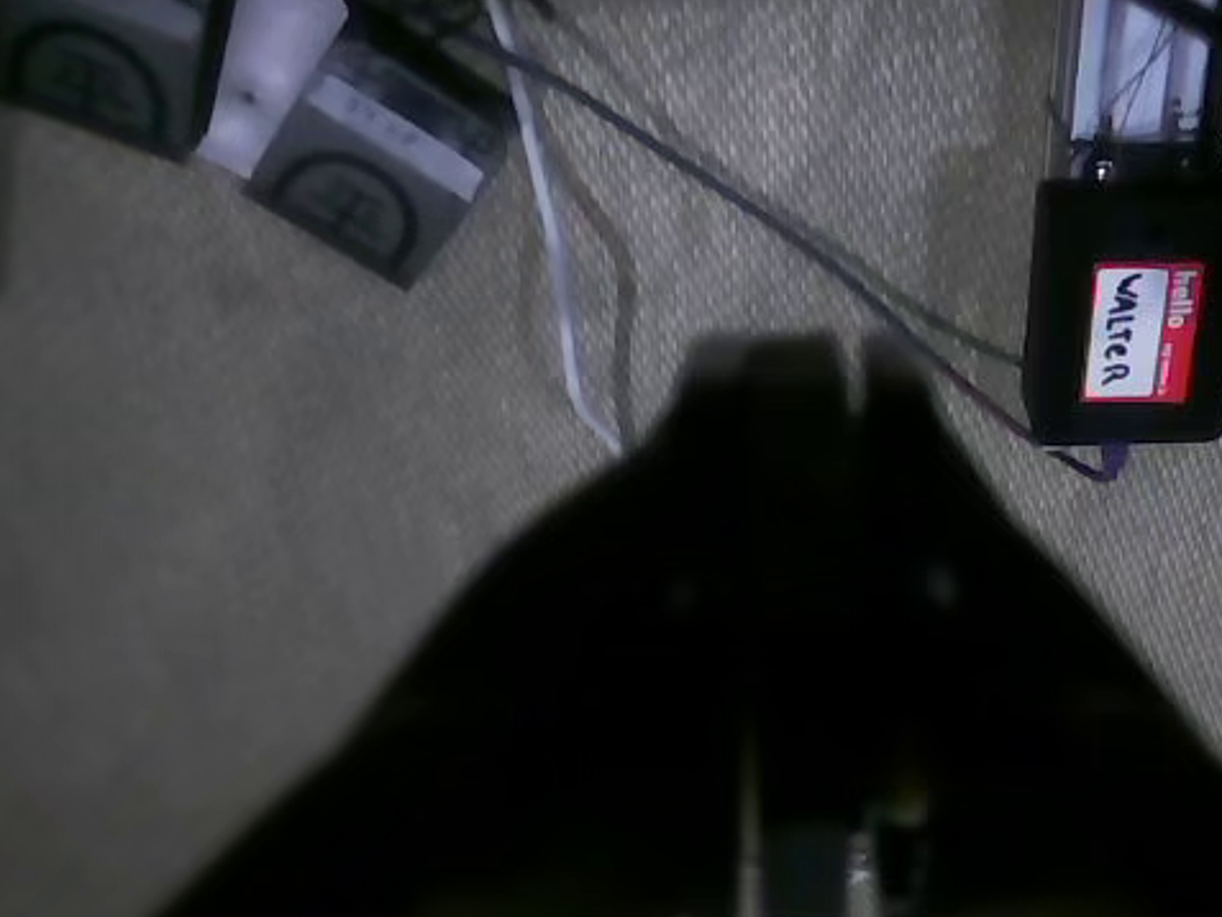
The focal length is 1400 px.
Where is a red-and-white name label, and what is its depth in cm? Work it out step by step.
Position in the image: (1138, 329)
Endpoints: (1136, 403), (1151, 263)
Size in the image = √((1151 - 1136)² + (403 - 263)²) = 141 px
Real size ≈ 6.8 cm
Depth = focal length × real size / size in the image = 1400 × 6.8 / 141 = 67.5 cm
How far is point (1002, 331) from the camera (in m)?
0.69
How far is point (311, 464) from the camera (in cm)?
74.8
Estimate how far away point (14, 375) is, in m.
0.72
